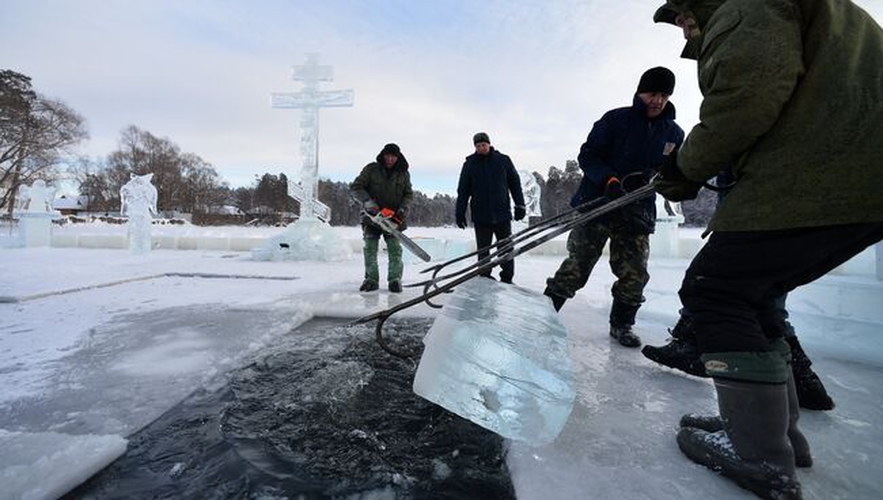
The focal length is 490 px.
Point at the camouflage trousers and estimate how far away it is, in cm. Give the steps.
Pixel: (620, 261)
Opposite edges: (561, 264), (648, 257)
Size in pixels = sqrt((648 - 561)^2 + (264 - 257)^2) = 87 px
Physical size: about 53.6 cm
Distance from the camera = focal length * physical size / size in pixels = 490 * 53.6 / 87 = 301.9 cm
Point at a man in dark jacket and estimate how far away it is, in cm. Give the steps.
Pixel: (635, 222)
Opposite edges: (610, 333), (648, 69)
Size in pixels = sqrt((648 - 610)^2 + (333 - 69)^2) = 267 px
Physical size: about 162.5 cm
Distance from the camera = focal length * physical size / size in pixels = 490 * 162.5 / 267 = 298.2 cm
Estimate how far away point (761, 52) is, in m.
1.434
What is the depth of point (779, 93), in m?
1.435
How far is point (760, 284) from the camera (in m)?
1.533
